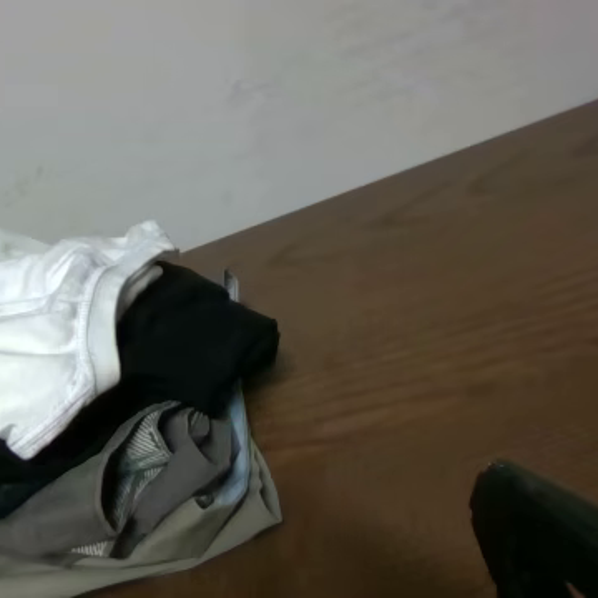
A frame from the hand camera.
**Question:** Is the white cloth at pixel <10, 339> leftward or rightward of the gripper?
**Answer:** left

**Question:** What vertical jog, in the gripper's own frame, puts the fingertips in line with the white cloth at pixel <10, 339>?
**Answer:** down by 7.4cm

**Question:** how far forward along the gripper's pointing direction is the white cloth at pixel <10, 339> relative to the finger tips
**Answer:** 17.8cm

